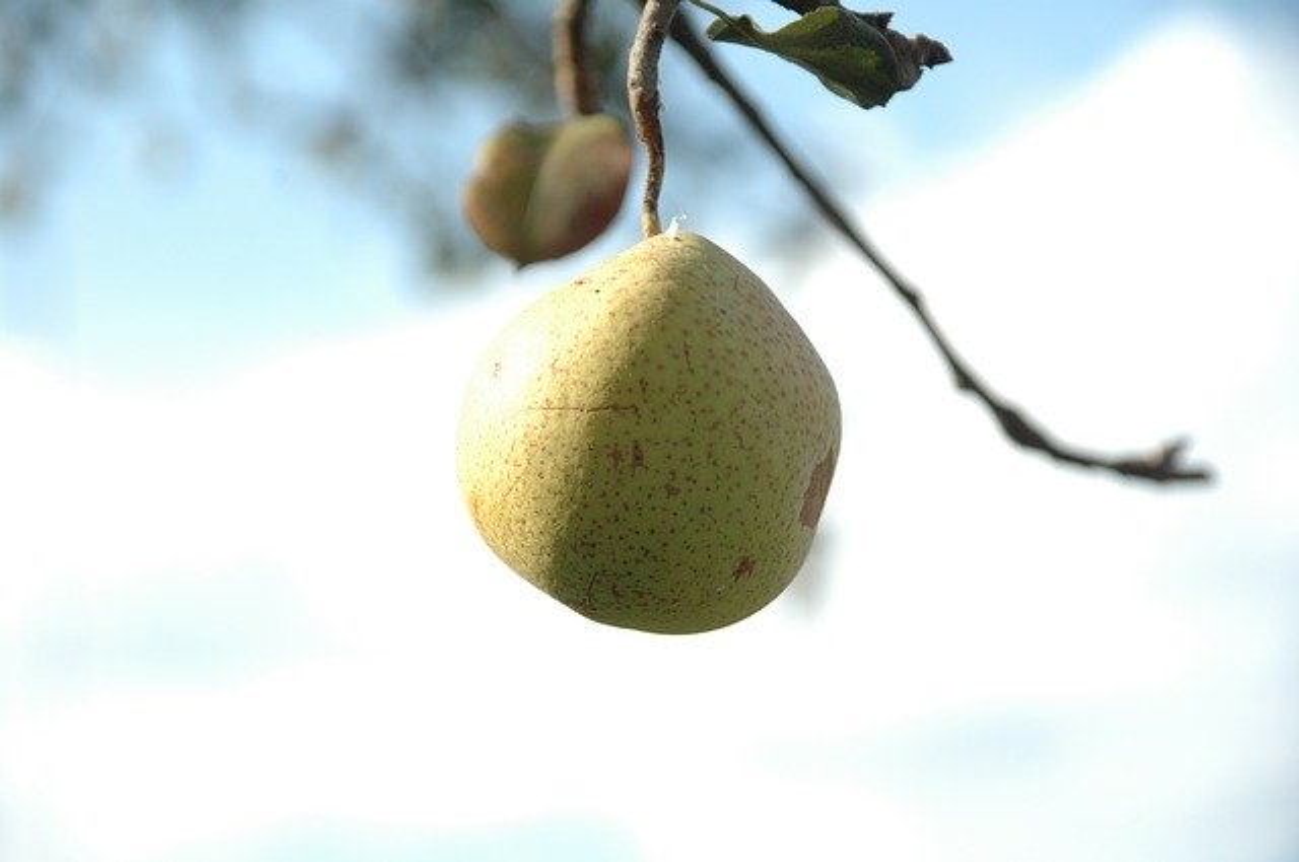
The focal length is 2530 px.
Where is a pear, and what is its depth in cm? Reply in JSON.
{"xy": [652, 439], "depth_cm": 45.0}
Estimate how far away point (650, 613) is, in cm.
47.6
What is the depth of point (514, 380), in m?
0.47
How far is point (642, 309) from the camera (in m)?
0.46
